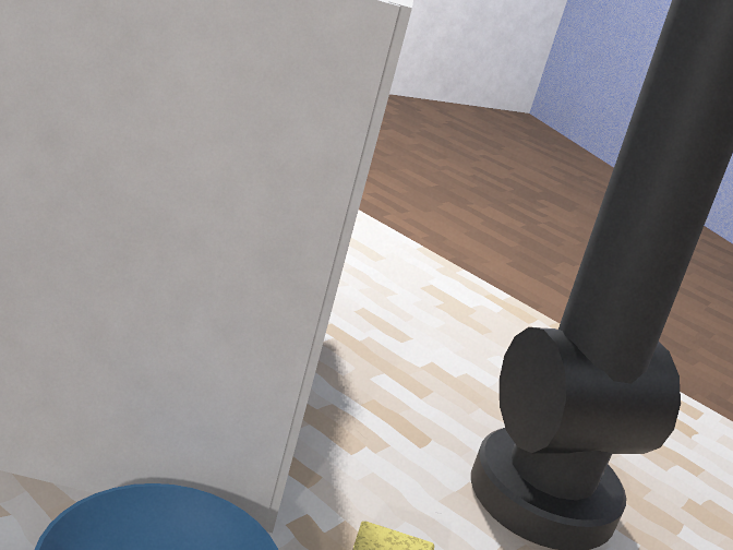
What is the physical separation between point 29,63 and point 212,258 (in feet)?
0.54

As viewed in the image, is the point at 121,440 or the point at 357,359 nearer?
the point at 121,440

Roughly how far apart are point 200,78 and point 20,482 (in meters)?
0.35

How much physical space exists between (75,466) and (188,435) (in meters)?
0.09

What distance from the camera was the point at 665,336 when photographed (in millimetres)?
2803

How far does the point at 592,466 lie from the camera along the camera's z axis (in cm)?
77.6

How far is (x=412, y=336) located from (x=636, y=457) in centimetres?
28.1

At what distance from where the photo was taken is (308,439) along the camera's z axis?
0.83 m

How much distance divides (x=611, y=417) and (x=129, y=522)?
38.4 centimetres

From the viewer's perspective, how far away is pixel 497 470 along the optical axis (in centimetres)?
80.0

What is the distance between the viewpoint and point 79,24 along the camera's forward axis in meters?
0.56

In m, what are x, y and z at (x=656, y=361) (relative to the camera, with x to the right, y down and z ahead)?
(0.244, 0.073, 0.764)

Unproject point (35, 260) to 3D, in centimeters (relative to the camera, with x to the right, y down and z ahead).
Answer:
(-22.6, -1.0, 62.3)

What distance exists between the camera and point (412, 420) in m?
0.90

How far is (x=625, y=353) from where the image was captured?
72.8cm

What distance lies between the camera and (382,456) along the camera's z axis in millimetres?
837

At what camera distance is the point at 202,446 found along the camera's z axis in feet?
2.23

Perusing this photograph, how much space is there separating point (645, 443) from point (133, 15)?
0.53 m

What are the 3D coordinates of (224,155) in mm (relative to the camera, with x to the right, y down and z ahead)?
(-91, -76, 583)
